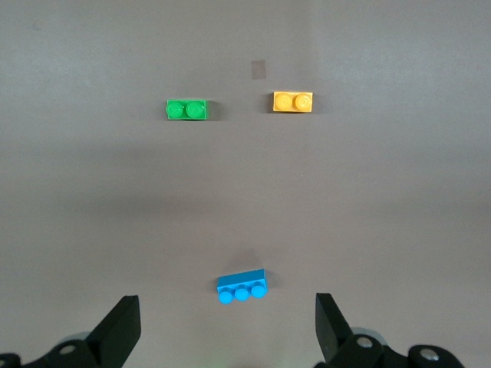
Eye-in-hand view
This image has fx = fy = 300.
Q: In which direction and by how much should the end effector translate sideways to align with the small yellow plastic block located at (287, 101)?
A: right: 7.3 cm
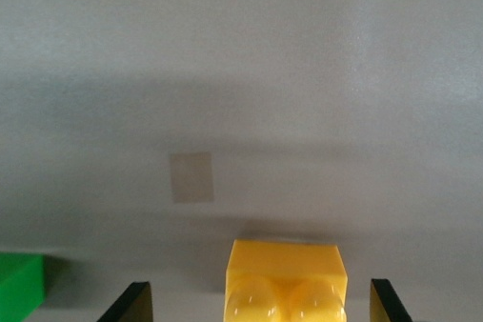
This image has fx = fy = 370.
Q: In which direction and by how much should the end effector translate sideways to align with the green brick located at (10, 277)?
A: left: 13.6 cm
